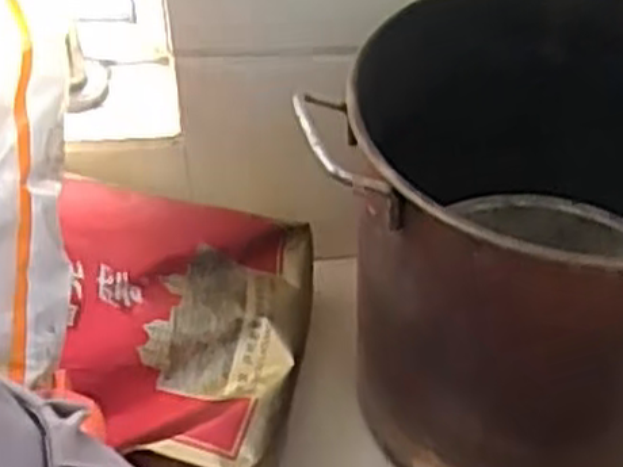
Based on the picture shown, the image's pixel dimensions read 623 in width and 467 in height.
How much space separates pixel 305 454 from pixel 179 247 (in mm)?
297

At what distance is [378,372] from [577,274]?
25.2 cm

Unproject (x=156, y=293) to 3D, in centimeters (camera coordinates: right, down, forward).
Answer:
(-12.0, 4.6, 76.7)

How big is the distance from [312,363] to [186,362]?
0.22 m

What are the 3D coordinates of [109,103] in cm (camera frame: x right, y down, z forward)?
(-19.5, -12.6, 95.8)

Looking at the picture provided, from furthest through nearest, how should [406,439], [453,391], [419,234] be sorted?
[406,439], [453,391], [419,234]

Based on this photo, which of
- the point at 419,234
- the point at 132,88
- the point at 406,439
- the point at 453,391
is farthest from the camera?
the point at 132,88

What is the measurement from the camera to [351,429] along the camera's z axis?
95.6cm

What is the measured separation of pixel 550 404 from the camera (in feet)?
2.21

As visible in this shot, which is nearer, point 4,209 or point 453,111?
point 4,209

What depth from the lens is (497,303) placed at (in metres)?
0.60

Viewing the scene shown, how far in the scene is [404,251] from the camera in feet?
2.11

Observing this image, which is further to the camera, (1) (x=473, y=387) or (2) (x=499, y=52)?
(2) (x=499, y=52)

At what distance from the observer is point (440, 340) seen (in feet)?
2.21

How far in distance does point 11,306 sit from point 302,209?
1.213 ft

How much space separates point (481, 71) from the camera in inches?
32.34

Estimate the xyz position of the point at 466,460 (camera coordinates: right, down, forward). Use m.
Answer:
(0.120, 0.177, 0.734)

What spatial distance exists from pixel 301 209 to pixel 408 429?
260 millimetres

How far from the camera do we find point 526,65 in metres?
0.82

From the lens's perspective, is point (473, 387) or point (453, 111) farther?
point (453, 111)

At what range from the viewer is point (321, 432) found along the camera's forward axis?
96.0 cm

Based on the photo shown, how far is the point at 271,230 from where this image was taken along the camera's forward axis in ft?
2.83

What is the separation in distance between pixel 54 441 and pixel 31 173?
367 mm
